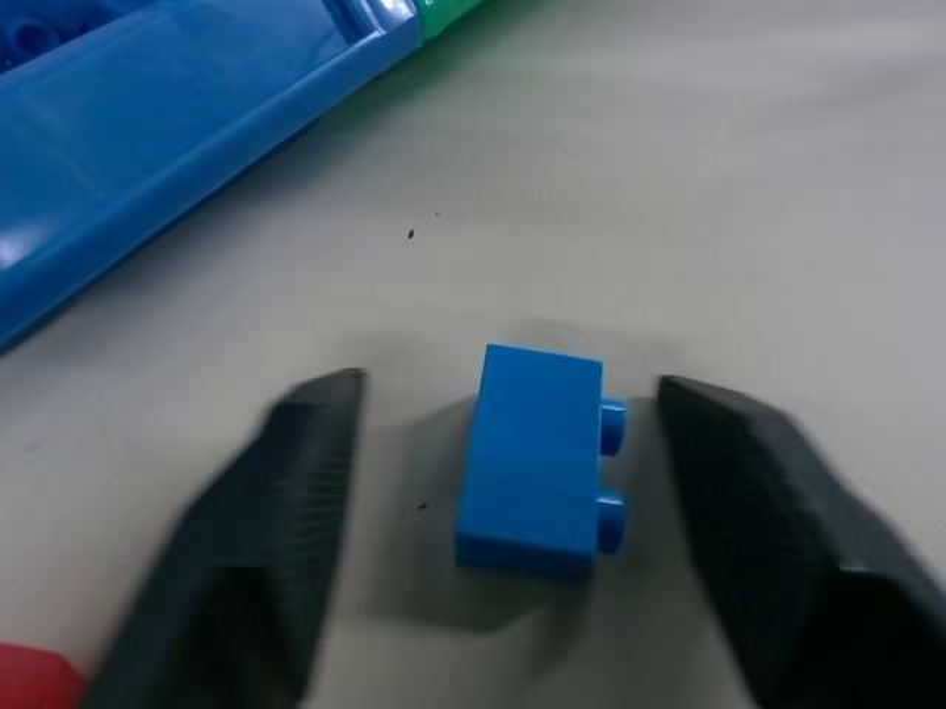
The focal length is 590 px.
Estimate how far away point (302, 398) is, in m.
0.088
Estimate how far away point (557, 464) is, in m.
0.086
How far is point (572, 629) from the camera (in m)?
0.084
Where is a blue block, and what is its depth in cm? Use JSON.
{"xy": [537, 513], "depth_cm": 8.2}
